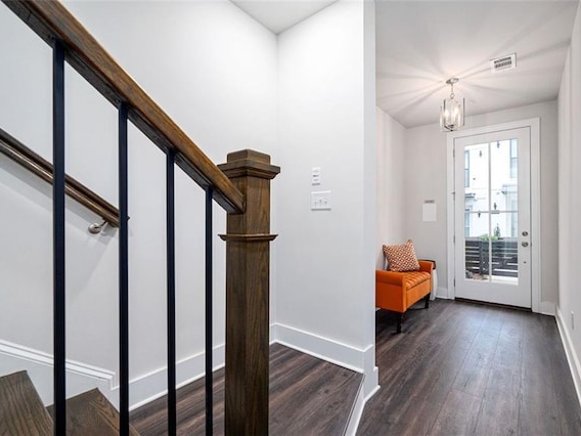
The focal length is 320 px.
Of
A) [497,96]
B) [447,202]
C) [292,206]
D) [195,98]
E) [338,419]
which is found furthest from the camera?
[447,202]

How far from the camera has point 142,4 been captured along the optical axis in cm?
175

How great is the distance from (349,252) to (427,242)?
10.0 feet

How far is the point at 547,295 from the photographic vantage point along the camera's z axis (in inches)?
148

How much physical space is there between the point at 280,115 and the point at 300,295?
1.42m

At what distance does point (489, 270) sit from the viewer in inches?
163

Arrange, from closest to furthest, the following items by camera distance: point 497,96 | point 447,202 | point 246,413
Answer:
1. point 246,413
2. point 497,96
3. point 447,202

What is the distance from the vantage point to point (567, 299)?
2839mm

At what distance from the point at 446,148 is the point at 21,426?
194 inches

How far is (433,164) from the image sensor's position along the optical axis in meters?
4.62

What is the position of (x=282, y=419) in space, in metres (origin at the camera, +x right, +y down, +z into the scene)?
(-0.04, 1.00, 1.57)

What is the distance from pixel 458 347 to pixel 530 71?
274 cm

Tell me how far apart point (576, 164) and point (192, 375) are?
3005mm

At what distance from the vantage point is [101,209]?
1.53 m

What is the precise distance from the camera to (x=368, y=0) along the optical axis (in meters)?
2.07

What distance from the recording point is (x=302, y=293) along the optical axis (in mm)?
2363

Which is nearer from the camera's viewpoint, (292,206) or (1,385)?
(1,385)

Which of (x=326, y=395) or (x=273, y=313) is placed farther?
(x=273, y=313)

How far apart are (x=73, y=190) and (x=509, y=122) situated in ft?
15.6

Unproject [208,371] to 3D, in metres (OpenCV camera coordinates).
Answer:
(-0.23, 0.42, 0.88)

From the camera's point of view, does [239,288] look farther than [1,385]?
No

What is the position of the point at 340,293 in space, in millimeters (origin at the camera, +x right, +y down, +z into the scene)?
(338, 512, 2138)

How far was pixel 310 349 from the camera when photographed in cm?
227
